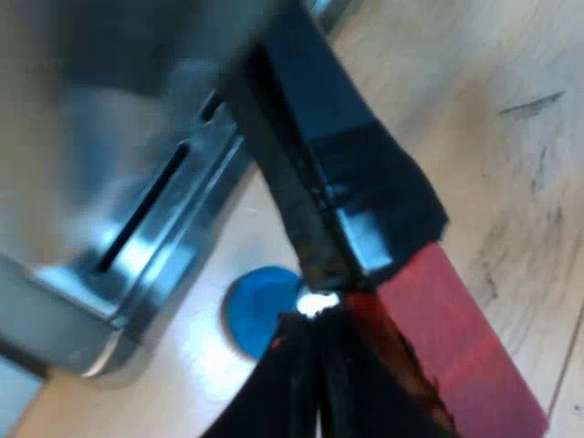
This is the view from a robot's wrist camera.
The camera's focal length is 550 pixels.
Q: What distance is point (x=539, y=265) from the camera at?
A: 14.7 inches
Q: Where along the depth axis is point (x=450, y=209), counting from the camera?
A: 14.0 inches
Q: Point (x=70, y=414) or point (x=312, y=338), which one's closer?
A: Point (x=312, y=338)
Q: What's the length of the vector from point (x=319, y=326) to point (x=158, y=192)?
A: 5.6 inches
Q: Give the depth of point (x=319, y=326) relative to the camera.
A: 4.2 inches
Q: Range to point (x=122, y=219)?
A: 8.7 inches
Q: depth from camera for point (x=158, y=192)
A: 9.0 inches
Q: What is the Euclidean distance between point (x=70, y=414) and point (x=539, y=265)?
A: 11.6 inches
